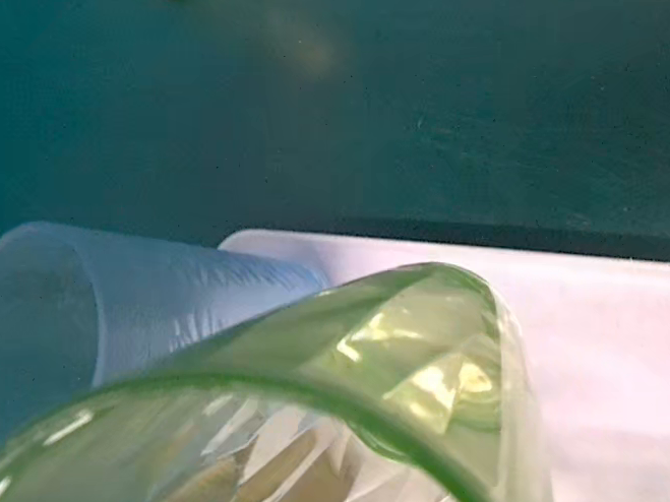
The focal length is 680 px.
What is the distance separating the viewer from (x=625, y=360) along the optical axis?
282 millimetres

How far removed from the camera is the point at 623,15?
293 millimetres

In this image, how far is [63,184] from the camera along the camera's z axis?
54.3 cm

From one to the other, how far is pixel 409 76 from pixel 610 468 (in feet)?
0.696

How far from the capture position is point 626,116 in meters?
0.290

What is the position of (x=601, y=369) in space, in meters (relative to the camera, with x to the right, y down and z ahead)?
(0.119, 0.050, 0.289)

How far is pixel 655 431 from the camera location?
10.73 inches

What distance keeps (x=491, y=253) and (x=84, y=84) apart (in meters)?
0.338

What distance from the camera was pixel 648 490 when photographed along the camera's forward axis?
27.3 cm

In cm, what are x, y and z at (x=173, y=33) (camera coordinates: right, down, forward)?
(-9.6, -13.5, 48.7)

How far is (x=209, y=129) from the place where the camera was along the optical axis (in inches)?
18.04

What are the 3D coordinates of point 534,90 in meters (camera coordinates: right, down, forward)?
(0.098, -0.074, 0.320)

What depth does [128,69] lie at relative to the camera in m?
0.510

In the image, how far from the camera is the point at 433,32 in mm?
360
